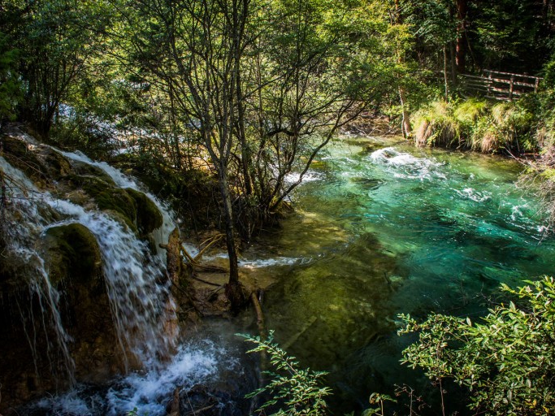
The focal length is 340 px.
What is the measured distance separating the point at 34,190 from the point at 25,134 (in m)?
2.23

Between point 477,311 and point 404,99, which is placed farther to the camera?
point 404,99

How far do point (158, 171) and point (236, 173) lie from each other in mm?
1748

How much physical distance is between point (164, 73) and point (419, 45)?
827 inches

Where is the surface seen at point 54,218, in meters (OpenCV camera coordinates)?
(-3.08, 0.15, 4.77)

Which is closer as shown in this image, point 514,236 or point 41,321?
point 41,321

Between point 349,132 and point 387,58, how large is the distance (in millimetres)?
6517

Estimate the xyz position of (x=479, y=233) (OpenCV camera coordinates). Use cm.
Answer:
(505, 64, 861)

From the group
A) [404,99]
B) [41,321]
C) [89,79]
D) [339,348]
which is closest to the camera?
[41,321]

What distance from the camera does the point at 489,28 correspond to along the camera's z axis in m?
18.4

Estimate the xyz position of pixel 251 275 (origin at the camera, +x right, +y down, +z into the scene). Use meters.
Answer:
(-0.50, 1.30, 6.58)

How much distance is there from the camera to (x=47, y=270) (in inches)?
157

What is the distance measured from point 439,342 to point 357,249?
4735mm

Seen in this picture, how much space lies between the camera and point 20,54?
582 centimetres

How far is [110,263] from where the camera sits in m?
4.67

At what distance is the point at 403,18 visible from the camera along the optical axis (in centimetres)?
1910

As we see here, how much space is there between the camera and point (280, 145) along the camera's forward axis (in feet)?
28.2

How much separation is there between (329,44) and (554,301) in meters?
5.61

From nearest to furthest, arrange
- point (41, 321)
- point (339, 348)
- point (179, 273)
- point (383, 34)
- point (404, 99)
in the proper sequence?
point (41, 321)
point (339, 348)
point (179, 273)
point (383, 34)
point (404, 99)

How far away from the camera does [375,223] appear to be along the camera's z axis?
360 inches

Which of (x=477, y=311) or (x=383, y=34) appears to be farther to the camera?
(x=383, y=34)

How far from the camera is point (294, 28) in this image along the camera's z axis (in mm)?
6905

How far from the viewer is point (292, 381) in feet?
9.06
